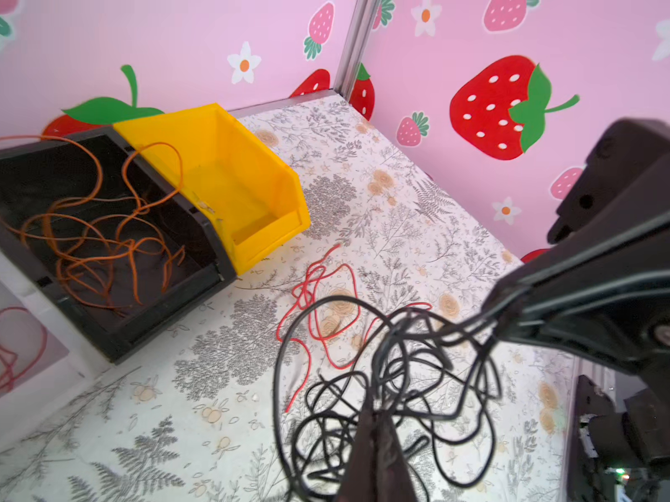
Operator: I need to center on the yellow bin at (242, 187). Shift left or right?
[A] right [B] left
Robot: [B]
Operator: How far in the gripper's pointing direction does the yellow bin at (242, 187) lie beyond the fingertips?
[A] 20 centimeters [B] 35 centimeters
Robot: [B]
